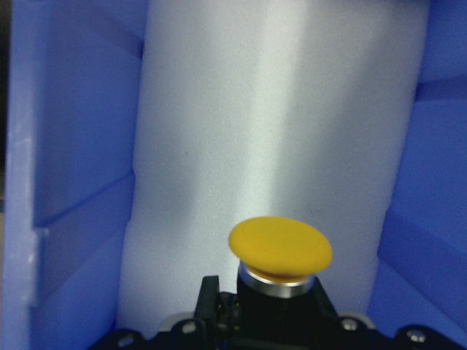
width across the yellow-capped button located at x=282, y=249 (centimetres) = 4.2
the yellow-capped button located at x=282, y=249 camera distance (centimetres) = 14.1
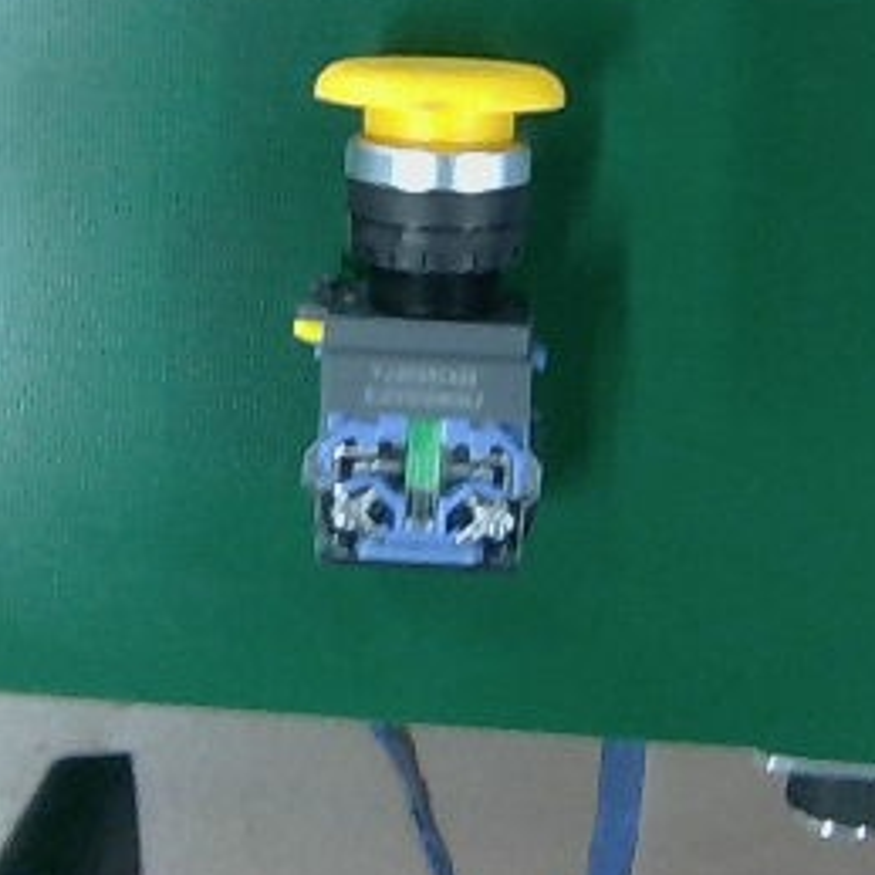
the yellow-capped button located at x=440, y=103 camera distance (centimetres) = 24.5
